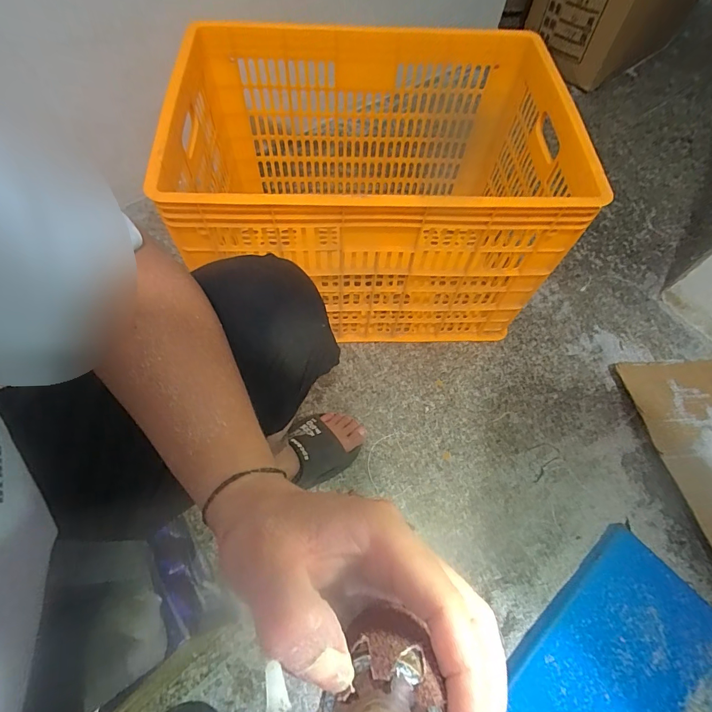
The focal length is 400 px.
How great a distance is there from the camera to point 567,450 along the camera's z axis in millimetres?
828

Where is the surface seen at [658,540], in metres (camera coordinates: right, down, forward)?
(0.571, 0.348, 0.756)

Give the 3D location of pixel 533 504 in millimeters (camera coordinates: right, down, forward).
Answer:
(343, 286, 773)

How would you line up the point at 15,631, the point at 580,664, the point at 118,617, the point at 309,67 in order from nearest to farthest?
the point at 15,631, the point at 118,617, the point at 580,664, the point at 309,67

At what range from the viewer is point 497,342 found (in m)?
0.938

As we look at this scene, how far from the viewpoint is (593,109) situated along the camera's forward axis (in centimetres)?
133.2

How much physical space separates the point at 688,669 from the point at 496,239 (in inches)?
29.24

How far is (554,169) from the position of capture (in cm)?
69.2

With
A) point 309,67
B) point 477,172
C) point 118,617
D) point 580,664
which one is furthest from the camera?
point 477,172

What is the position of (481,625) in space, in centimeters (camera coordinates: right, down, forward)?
(5.1, 10.9, 16.2)

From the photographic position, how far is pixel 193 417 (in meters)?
0.229

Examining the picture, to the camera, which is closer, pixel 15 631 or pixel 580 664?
pixel 15 631

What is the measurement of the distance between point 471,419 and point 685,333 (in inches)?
23.18

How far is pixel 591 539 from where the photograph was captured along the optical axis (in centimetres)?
75.0

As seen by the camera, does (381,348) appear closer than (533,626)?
No

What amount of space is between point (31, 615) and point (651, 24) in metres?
2.036

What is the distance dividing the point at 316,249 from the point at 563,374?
2.061ft

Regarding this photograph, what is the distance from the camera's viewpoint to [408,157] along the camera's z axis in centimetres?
101.8

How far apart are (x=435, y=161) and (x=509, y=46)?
11.56 inches

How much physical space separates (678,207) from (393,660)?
1.464 metres

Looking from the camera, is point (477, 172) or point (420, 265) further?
point (477, 172)

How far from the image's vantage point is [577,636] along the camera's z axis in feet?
2.117

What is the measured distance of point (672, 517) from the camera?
78.1cm
